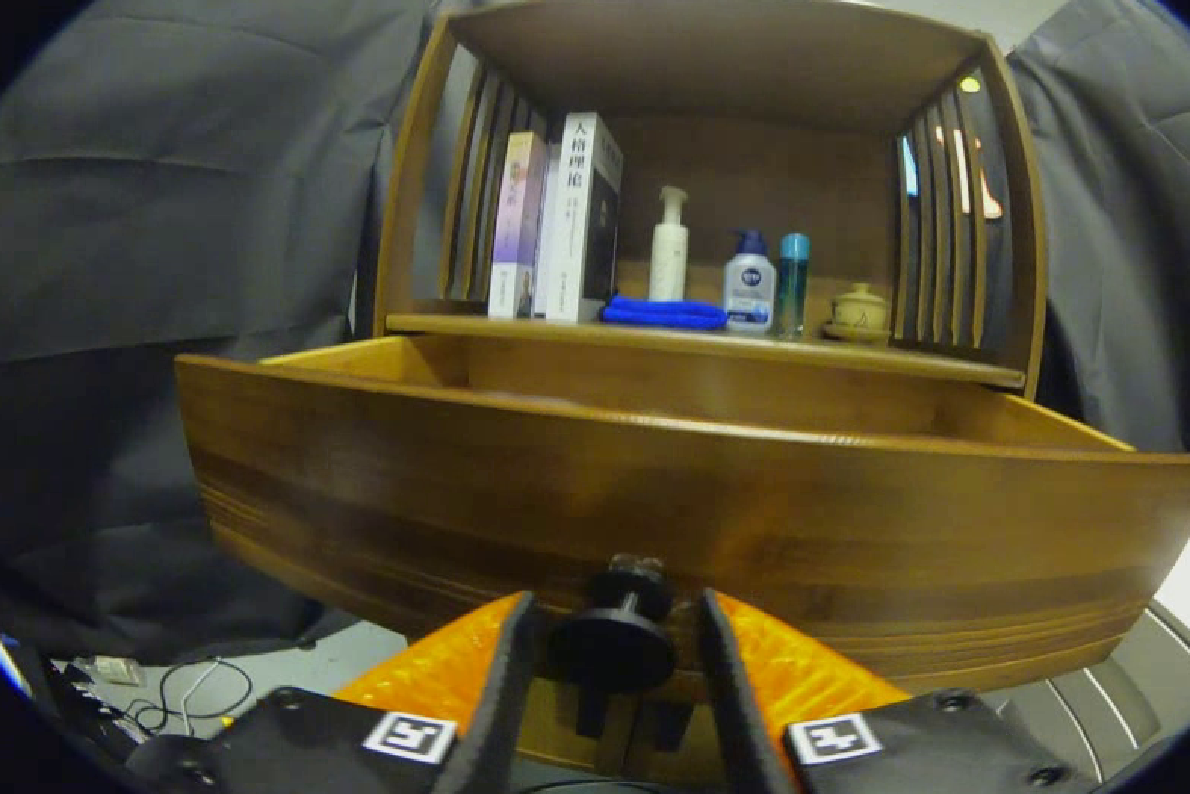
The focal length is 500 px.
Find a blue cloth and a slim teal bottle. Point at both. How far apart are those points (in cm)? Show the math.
Blue cloth: pixel (661, 313), depth ≈ 52.8 cm
Slim teal bottle: pixel (790, 303), depth ≈ 57.3 cm
Difference across the image ≈ 16.4 cm
Depth difference = 57.3 − 52.8 = 4.5 cm
Distance = √(difference across the image² + depth difference²) = √(16.4² + 4.5²) = 17.0 cm
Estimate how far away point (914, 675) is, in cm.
14.7
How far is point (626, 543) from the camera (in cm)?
15.0
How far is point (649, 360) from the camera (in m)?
0.428
